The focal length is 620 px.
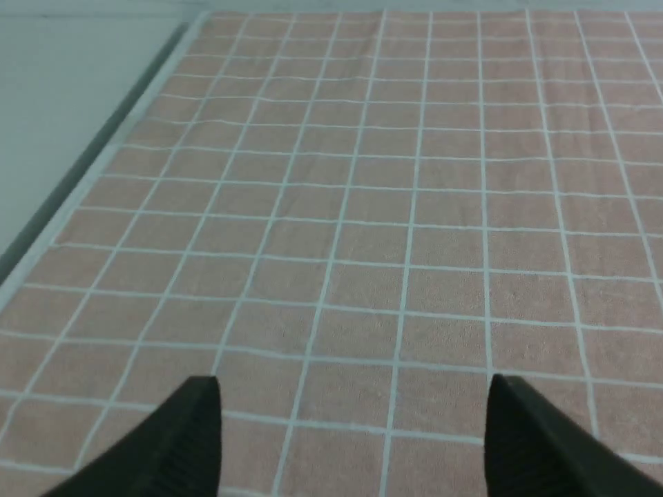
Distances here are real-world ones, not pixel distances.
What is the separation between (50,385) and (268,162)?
0.230 metres

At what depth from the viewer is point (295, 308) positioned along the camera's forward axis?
361 mm

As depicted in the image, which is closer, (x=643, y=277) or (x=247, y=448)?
(x=247, y=448)

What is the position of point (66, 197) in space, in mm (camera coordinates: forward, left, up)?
(461, 195, 38)

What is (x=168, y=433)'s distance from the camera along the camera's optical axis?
0.090 meters

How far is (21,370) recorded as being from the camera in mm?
332

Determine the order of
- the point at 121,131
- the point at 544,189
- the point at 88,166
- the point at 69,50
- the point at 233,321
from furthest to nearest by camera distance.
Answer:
1. the point at 69,50
2. the point at 121,131
3. the point at 88,166
4. the point at 544,189
5. the point at 233,321

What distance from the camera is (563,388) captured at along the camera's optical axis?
312mm

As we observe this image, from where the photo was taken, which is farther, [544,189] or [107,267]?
[544,189]

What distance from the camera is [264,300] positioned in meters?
0.365

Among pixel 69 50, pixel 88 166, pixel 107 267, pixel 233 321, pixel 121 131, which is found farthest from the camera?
pixel 69 50

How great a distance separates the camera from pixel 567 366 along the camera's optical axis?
0.323 meters

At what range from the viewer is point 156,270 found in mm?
389

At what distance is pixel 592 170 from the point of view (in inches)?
17.90

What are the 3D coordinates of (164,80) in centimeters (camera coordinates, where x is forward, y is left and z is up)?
(59.3, 15.8, 15.9)

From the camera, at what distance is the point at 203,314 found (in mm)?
359

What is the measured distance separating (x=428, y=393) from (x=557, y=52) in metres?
0.424

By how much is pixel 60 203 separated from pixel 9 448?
0.690ft

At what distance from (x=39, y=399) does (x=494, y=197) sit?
0.308m

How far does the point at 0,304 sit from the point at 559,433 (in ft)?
1.182

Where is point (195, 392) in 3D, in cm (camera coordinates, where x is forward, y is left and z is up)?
(10.5, 2.3, -2.4)

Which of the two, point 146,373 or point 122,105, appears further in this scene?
point 122,105

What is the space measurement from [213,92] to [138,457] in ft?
1.718
